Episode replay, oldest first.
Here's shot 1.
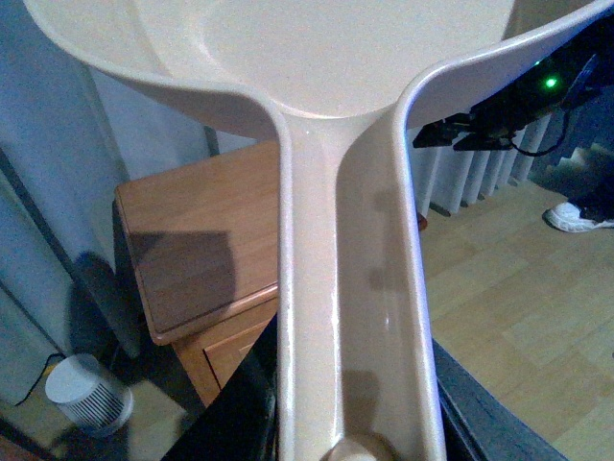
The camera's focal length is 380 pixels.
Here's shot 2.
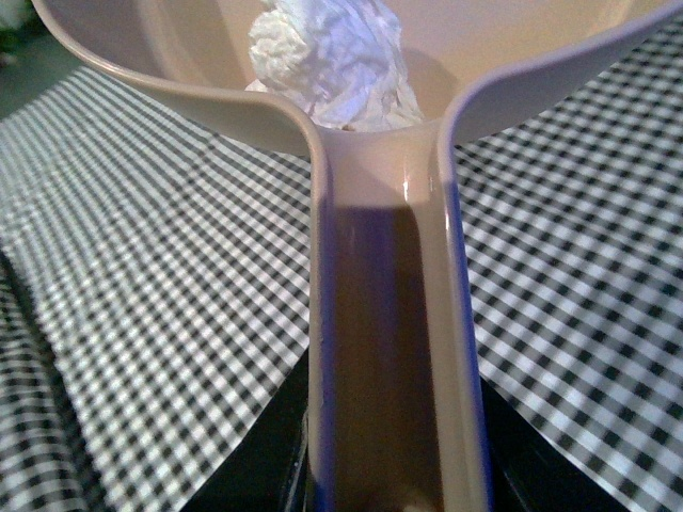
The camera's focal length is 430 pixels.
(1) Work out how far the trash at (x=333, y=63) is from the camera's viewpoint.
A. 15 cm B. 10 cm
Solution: A
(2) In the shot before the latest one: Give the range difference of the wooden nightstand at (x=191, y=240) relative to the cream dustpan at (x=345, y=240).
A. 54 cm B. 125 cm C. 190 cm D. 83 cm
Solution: A
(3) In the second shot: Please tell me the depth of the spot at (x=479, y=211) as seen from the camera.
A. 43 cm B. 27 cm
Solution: A
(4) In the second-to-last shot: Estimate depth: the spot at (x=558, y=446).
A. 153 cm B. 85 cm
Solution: B
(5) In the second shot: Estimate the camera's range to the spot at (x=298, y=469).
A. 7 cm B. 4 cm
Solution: A
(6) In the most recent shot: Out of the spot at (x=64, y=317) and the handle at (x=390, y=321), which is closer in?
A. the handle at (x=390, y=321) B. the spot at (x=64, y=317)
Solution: A
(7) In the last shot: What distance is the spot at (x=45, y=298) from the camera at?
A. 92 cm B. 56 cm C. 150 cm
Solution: B
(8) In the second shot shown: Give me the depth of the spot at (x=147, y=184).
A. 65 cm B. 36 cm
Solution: A
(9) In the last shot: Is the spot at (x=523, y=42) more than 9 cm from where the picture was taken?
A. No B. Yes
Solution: B
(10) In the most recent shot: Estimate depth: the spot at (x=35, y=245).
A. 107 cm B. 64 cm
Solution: B
